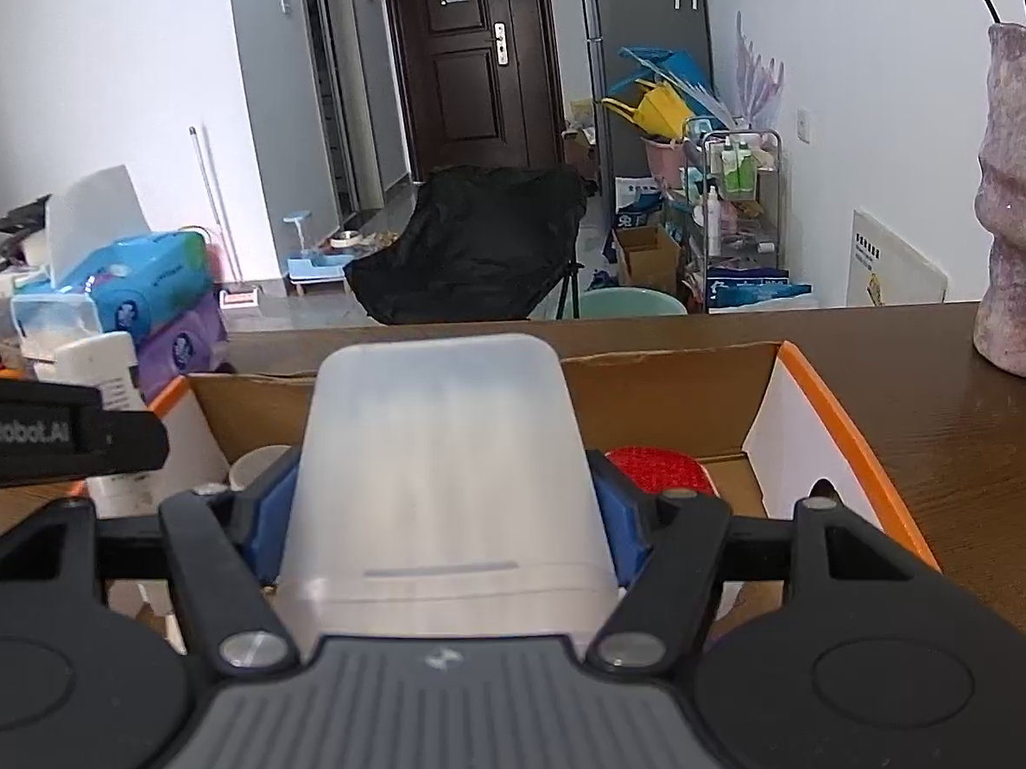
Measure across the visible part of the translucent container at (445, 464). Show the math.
Actual span ≈ 5.4 cm
Edges: (293, 496), (594, 489)
Span in pixels = √((594 - 293)² + (496 - 489)²) = 301 px
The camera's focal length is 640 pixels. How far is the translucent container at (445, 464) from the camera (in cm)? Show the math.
Distance = focal length · actual span / span in pixels = 640 · 5.4 / 301 = 11.5 cm
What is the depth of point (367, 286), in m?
1.576
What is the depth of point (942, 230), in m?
0.849
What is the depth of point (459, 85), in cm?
450.4
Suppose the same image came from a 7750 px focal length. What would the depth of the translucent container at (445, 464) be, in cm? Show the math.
Distance = focal length · actual span / span in pixels = 7750 · 5.4 / 301 = 139.0 cm
